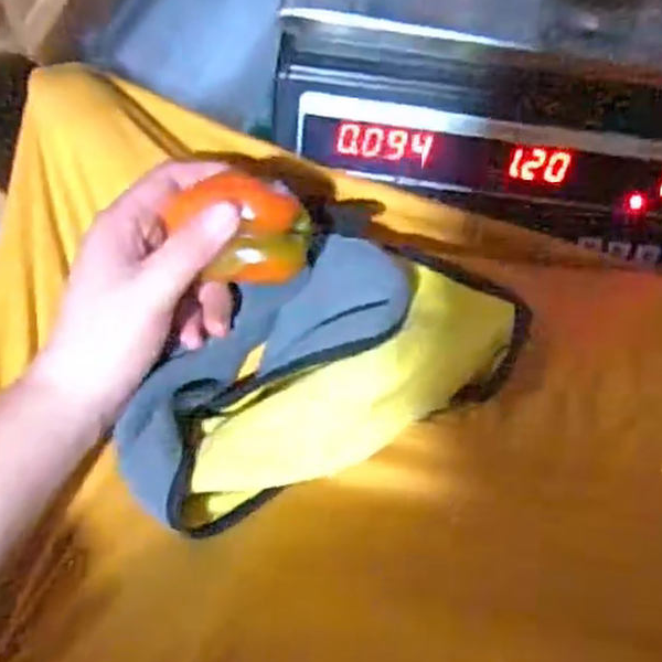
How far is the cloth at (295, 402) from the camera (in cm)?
39.8
